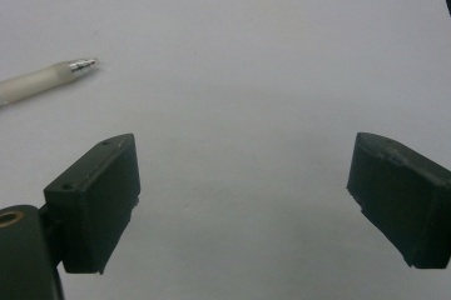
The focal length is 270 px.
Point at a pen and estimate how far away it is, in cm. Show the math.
Pixel: (11, 90)
Opposite edges: (24, 75), (31, 95)
Size in pixels = sqrt((31 - 24)^2 + (95 - 75)^2) = 21 px
True size: about 1.2 cm
Distance from the camera = focal length * true size / size in pixels = 270 * 1.2 / 21 = 15.4 cm
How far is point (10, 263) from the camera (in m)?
0.050
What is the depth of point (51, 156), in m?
0.137
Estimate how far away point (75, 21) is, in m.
0.189
